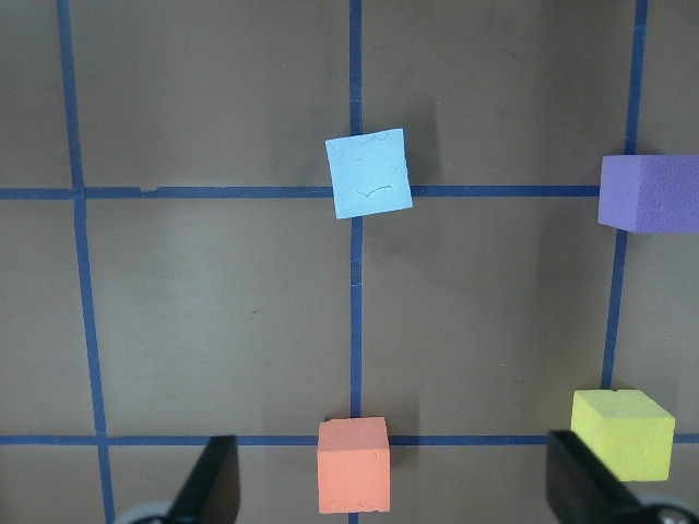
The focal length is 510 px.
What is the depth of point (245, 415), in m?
0.483
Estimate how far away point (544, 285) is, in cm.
45.9
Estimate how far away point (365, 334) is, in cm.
46.8
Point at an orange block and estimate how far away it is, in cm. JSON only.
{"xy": [354, 464], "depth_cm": 42.4}
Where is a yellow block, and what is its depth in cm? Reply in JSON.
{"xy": [620, 435], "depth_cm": 41.9}
